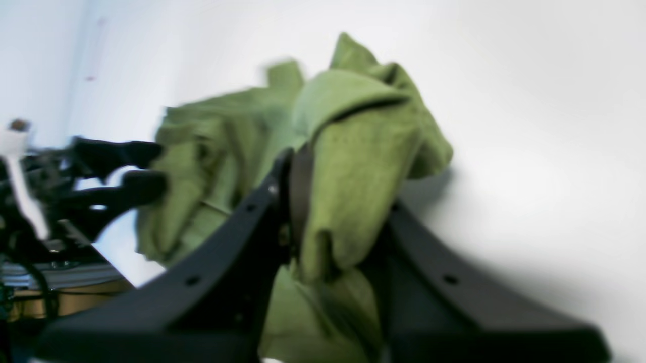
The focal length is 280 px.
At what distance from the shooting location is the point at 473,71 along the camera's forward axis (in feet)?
0.549

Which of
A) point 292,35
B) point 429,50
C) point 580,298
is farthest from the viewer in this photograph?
point 292,35

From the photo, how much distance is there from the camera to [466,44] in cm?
17.2

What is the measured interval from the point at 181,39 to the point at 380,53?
391 millimetres

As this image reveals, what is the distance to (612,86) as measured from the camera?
0.422 ft

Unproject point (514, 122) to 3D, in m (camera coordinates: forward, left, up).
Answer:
(0.152, -0.105, 0.033)

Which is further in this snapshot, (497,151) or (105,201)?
(105,201)

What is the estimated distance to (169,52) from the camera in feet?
1.571

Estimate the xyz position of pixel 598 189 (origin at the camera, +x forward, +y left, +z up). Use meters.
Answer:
(0.130, -0.130, -0.004)

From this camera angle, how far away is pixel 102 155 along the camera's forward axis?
322 mm

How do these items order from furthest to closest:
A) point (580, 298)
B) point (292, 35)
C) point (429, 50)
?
1. point (292, 35)
2. point (429, 50)
3. point (580, 298)

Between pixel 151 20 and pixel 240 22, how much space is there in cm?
34.3

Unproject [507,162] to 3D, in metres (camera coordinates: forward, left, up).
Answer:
(0.153, -0.102, 0.011)

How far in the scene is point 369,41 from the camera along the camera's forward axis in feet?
0.724

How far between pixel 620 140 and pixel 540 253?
64 millimetres

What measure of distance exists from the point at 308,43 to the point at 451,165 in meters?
0.182

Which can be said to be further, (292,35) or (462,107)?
(292,35)

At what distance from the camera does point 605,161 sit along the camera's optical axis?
12.9cm

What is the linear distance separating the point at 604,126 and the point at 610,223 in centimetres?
4.6

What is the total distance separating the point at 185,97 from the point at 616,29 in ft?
1.482

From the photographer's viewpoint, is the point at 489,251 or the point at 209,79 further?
the point at 209,79

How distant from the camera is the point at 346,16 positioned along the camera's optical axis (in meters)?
0.239

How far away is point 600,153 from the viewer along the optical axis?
130mm
